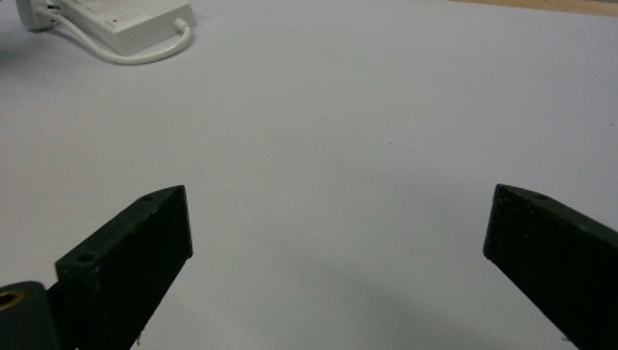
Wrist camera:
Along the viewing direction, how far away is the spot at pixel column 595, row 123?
7.6 inches
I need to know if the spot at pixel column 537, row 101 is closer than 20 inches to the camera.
Yep
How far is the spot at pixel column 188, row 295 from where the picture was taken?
5.7 inches
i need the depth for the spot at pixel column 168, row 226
3.2 inches
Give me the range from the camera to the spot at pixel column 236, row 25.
13.1 inches
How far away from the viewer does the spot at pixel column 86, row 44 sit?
12.4 inches
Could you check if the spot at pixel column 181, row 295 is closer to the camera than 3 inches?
Nope
